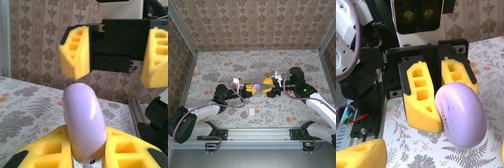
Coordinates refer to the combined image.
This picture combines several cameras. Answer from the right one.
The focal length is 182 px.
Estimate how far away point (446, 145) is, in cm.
38.9
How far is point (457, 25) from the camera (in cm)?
73.7
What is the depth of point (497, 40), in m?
0.692
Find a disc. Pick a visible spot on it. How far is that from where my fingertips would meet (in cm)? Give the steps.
Where the fingertips would meet: pixel (444, 146), depth ~ 9.3 cm
Disc: pixel (461, 114), depth ~ 11.6 cm
Forward = object depth - fingertip depth = 11.6 - 9.3 = 2.3 cm
Right of the fingertips ~ 1.1 cm
Down from the fingertips ~ -1.2 cm
Straight-line distance = sqrt(forward**2 + right**2 + down**2) = sqrt(2.3**2 + 1.1**2 + (-1.2)**2) = 2.8 cm
